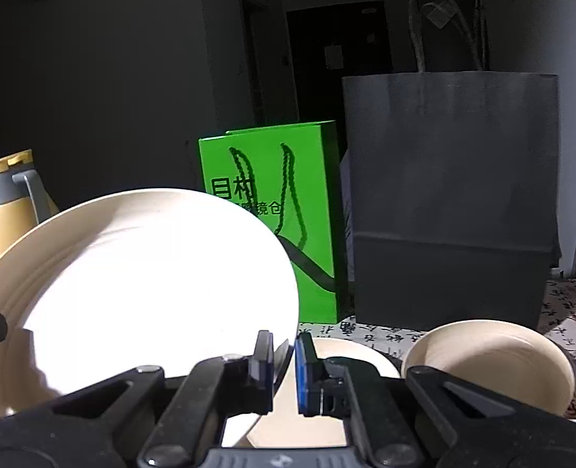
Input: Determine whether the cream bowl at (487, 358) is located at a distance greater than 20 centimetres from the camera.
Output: yep
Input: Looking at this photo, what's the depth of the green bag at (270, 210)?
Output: 51.7 centimetres
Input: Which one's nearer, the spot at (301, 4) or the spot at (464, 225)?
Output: the spot at (464, 225)
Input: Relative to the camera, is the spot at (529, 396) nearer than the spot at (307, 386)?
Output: nope
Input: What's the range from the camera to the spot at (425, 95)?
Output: 40.9 centimetres
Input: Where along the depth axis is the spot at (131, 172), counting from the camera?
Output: 290.4 centimetres
